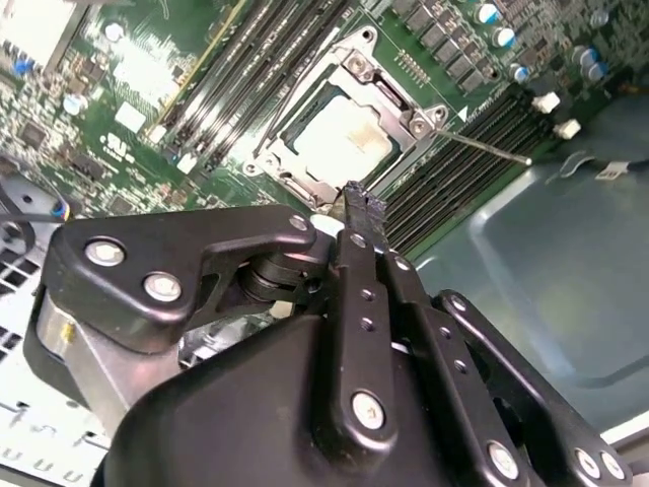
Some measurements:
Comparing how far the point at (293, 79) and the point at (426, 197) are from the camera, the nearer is the point at (293, 79).
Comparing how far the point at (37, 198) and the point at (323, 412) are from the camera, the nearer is the point at (323, 412).
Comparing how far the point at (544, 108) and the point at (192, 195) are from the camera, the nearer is the point at (544, 108).
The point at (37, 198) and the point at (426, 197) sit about 247 mm from each other.
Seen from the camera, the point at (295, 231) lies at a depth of 108 mm.
